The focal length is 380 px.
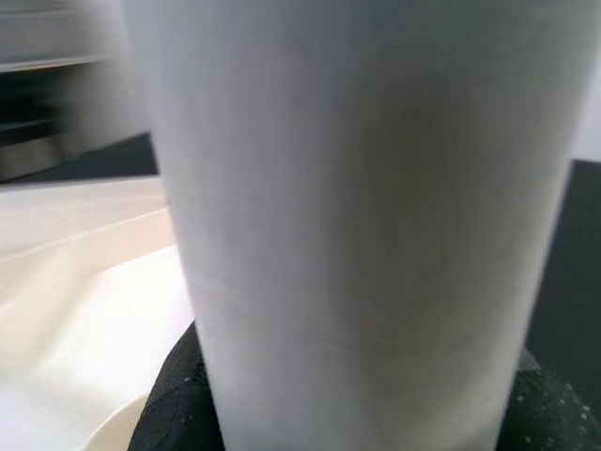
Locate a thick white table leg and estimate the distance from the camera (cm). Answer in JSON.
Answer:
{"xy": [358, 216], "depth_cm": 5.3}

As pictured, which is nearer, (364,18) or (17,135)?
(364,18)

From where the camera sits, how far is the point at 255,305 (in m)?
0.057

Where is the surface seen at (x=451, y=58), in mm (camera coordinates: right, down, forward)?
(19, -21, 49)

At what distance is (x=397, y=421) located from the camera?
6.3 cm

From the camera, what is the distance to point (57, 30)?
857 mm

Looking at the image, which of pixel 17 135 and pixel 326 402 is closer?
pixel 326 402

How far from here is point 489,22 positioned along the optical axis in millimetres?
48

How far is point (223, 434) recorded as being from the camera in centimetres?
6.5

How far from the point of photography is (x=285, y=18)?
52mm

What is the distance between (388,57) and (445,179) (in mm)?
18

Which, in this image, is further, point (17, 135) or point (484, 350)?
point (17, 135)

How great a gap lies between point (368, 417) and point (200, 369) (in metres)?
0.029

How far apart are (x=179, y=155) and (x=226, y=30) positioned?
0.062ft

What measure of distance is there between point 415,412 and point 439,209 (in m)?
0.034

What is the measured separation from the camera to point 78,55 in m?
0.901

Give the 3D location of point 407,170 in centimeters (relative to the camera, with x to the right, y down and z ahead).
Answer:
(1.4, -0.7, 5.2)

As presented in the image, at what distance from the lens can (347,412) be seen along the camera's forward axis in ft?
0.200
